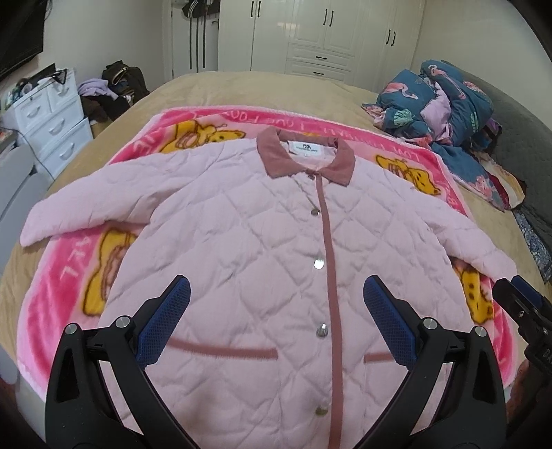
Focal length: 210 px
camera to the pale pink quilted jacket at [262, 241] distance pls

307 mm.

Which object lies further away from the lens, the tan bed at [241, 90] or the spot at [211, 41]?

The spot at [211, 41].

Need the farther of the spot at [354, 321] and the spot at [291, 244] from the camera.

The spot at [291, 244].

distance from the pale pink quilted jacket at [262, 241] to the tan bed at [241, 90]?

931 mm.

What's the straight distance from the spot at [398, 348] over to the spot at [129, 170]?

487 mm.

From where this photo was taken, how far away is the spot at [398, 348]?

63 mm.

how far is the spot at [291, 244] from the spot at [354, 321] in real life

141 mm.

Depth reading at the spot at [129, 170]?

359 mm.

